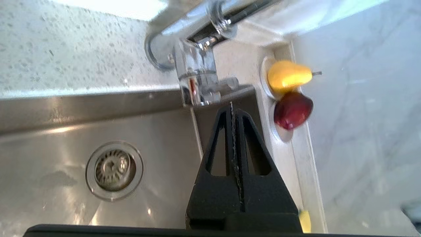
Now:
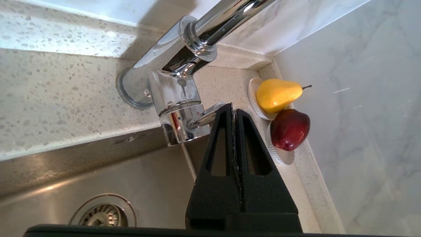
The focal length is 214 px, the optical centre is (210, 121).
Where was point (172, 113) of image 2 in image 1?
[190, 78]
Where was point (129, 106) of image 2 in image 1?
[153, 67]
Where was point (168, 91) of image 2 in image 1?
[189, 58]
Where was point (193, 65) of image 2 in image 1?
[214, 39]
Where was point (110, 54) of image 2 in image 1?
[141, 18]
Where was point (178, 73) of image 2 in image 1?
[200, 44]
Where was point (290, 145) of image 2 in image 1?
[290, 125]
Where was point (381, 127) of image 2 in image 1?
[378, 122]
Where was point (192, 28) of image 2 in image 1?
[219, 6]
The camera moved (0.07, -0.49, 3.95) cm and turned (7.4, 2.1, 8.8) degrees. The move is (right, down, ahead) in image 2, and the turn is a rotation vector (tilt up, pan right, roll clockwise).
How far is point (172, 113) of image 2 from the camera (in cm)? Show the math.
In image 1: (190, 78)
Lens distortion: small
Without the rotation = (190, 78) rotated by (-7.4, -2.1, -8.8) degrees = (178, 110)
Shift in x = 178 - 172 = 6 px, too small to triangulate
Estimated depth ≈ 19.6 cm
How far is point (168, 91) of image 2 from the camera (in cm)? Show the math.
In image 1: (189, 58)
Lens distortion: small
Without the rotation = (189, 58) rotated by (-7.4, -2.1, -8.8) degrees = (175, 91)
Shift in x = 175 - 168 = 7 px, too small to triangulate
Estimated depth ≈ 19.9 cm
